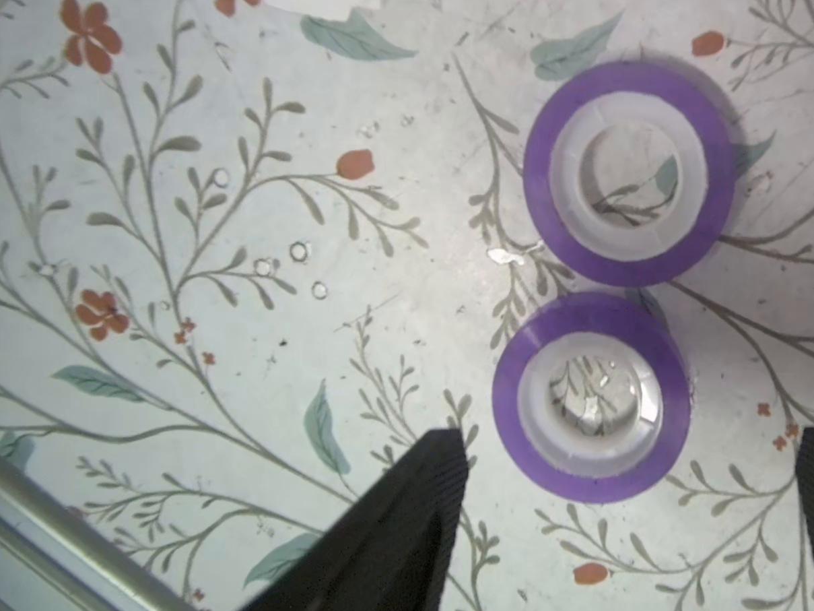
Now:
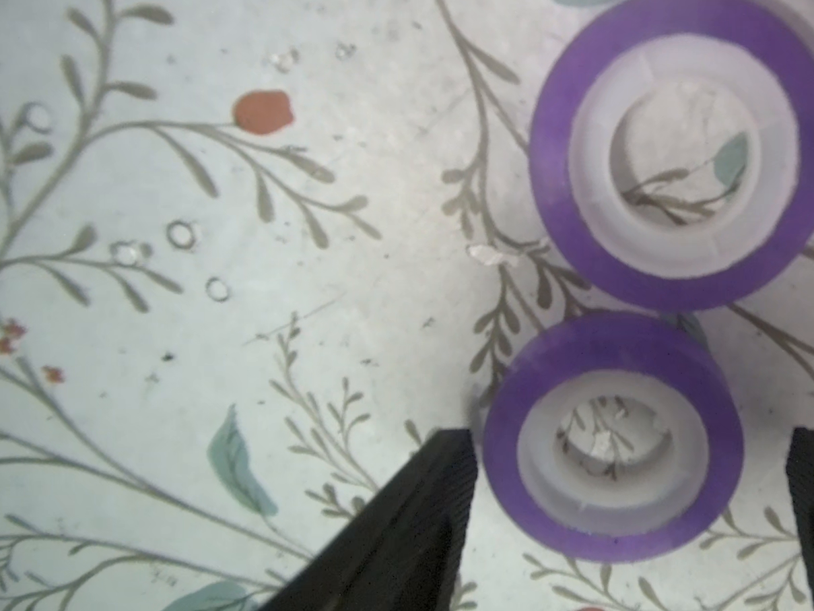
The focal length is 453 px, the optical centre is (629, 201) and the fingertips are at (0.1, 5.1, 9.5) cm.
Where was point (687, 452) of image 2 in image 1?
[650, 406]
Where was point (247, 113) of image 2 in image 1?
[345, 166]
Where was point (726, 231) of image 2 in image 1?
[664, 225]
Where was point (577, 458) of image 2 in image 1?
[573, 420]
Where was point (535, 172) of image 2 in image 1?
[528, 191]
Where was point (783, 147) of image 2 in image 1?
[697, 163]
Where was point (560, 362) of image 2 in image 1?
[546, 328]
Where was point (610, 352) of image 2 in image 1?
[582, 318]
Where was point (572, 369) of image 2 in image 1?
[555, 334]
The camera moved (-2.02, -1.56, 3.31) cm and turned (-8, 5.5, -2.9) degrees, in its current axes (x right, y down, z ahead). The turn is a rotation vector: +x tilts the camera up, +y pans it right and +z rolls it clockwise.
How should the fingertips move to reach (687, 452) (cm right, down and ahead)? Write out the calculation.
In image 1: (650, 406)
Lens distortion: small
Without the rotation = (650, 406) rotated by (8, -5.5, 2.9) degrees = (598, 334)
Shift in y = 334 - 452 = -118 px
Pixels from centre = 334 - 201 = 133 px
Depth = (focal length × move down - pixels from centre × move ahead) / shift = (453 × (-1.56) - 133 × 3.31) / (-118) = (-706.68 - 440.23) / (-118) = -1146.91 / (-118) = 9.7 cm
Right of the camera ≈ 1.2 cm
Down from the camera ≈ 5.0 cm
Offset = (right, down, depth) - fingertips = (1.2, 5.0, 9.7) - (0.1, 5.1, 9.5) = (1.1, -0.1, 0.2) cm
Between the fingers? yes
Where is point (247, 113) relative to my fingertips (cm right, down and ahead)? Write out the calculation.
In image 1: (345, 166)
Lens distortion: small
Without the rotation = (345, 166) rotated by (8, -5.5, 2.9) degrees = (276, 79)
Shift in y = 79 - 113 = -34 px
Pixels from centre = 79 - 201 = -122 px
Depth = (focal length × move down - pixels from centre × move ahead) / shift = (453 × (-1.56) - (-122) × 3.31) / (-34) = (-706.68 - (-403.82)) / (-34) = -302.86 / (-34) = 8.9 cm
Right of the camera = (x - centre x) × depth / focal length = (247 - 629) × 8.9 / 453 = -7.5 cm
Down from the camera = (y - centre y) × depth / focal length = (113 - 201) × 8.9 / 453 = -1.7 cm
Offset = (right, down, depth) - fingertips = (-7.5, -1.7, 8.9) - (0.1, 5.1, 9.5) = (-7.6, -6.8, -0.6) cm
Between the fingers? no
